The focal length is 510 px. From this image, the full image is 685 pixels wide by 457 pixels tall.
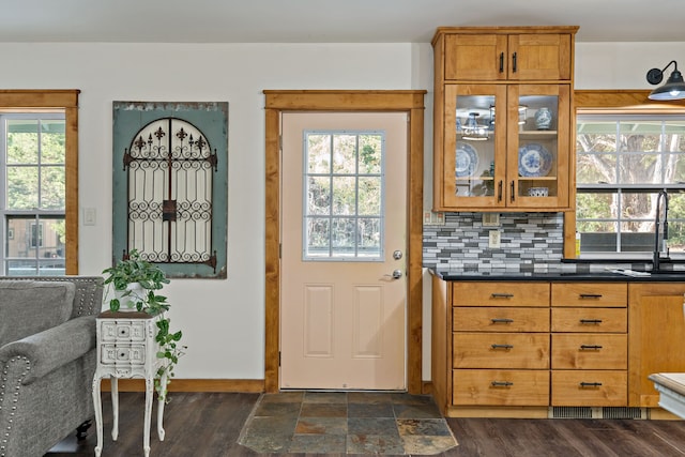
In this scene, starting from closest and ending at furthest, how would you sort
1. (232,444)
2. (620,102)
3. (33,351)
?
(33,351) < (232,444) < (620,102)

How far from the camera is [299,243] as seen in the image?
3.57 meters

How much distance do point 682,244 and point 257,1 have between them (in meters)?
3.26

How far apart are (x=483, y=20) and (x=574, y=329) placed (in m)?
1.94

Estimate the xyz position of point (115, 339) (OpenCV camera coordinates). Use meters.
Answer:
(-1.10, 0.54, 2.49)

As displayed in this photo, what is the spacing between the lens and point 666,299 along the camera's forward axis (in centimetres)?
303

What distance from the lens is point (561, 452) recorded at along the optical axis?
2.62 meters

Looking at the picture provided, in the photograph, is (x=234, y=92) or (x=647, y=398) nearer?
(x=647, y=398)

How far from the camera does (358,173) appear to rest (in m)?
3.56

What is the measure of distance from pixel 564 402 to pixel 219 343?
2.24 metres

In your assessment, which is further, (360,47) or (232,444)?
(360,47)

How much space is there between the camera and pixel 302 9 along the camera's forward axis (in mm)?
2975

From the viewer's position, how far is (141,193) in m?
3.55

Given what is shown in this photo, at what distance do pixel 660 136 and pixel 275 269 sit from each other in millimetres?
2838

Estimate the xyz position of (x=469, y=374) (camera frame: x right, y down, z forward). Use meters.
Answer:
(0.74, 0.85, 3.02)

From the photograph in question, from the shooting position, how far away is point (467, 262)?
3.54 m

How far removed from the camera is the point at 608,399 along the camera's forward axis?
9.89ft

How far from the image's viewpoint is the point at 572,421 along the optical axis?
3.04 m

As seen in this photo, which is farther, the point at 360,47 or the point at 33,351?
the point at 360,47

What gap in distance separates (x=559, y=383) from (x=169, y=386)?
2.52 m

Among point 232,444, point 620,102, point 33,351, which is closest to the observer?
point 33,351

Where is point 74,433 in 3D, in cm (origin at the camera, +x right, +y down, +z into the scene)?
(-147, 113, 281)

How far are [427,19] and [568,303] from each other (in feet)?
6.23
